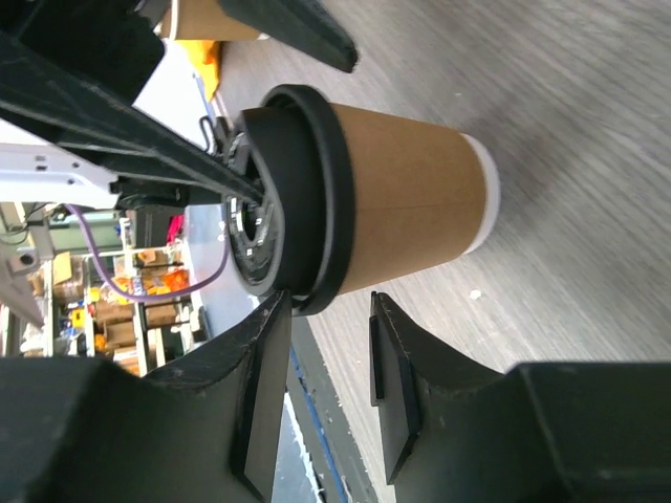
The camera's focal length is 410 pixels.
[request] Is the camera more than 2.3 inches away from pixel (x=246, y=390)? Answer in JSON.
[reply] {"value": true}
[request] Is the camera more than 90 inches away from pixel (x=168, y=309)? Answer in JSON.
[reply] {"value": true}
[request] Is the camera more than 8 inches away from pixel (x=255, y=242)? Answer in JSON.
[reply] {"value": false}
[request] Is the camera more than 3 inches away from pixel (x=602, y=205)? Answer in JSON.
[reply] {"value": true}
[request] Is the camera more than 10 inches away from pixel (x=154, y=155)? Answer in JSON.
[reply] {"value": false}
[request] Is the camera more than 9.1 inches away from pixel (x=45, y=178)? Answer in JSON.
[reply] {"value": true}
